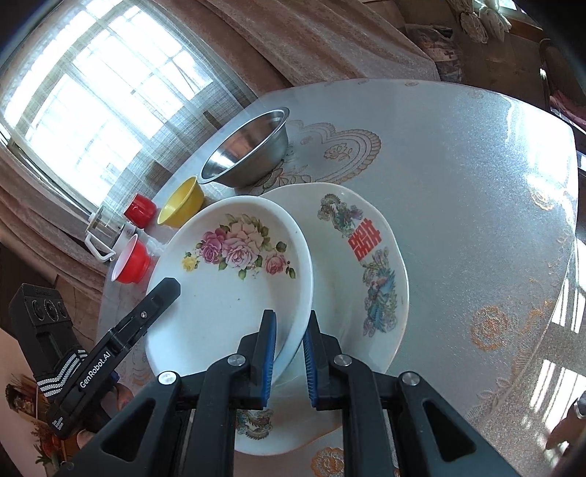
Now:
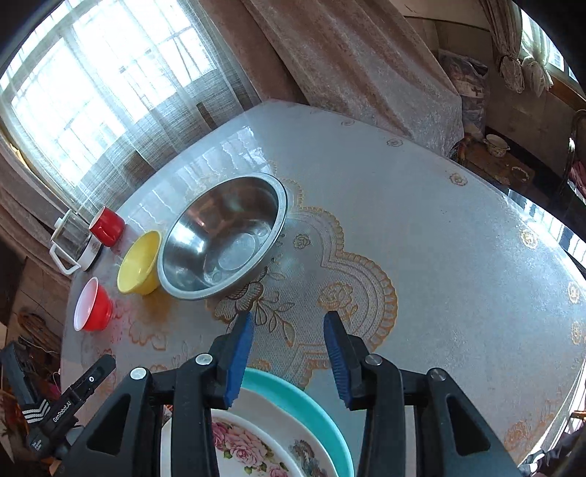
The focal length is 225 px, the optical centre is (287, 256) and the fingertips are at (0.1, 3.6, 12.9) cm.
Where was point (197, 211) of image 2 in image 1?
[229, 144]
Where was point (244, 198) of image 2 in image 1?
[260, 131]
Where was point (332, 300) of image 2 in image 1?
[334, 153]
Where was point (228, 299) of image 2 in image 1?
[257, 186]
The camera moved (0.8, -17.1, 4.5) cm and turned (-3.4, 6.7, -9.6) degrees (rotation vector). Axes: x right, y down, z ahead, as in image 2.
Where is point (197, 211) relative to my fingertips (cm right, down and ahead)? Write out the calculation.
Match in image 1: (229, 144)
Lens distortion: too large to triangulate
Estimated depth ≈ 28.9 cm
Right of the camera ≈ -12.4 cm
Down from the camera ≈ -6.2 cm
From the fingertips = (right, down, depth) − fingertips = (-12.4, -6.2, 28.9) − (0.1, 3.6, 12.9) = (-12.5, -9.8, 16.0) cm
Would the fingertips close on that exact spot? no
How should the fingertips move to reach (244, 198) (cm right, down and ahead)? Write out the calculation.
Match in image 1: (260, 131)
Lens distortion: too large to triangulate
Estimated depth ≈ 28.3 cm
Right of the camera ≈ -5.7 cm
Down from the camera ≈ -7.5 cm
From the fingertips = (right, down, depth) − fingertips = (-5.7, -7.5, 28.3) − (0.1, 3.6, 12.9) = (-5.8, -11.1, 15.4) cm
Would the fingertips close on that exact spot? no
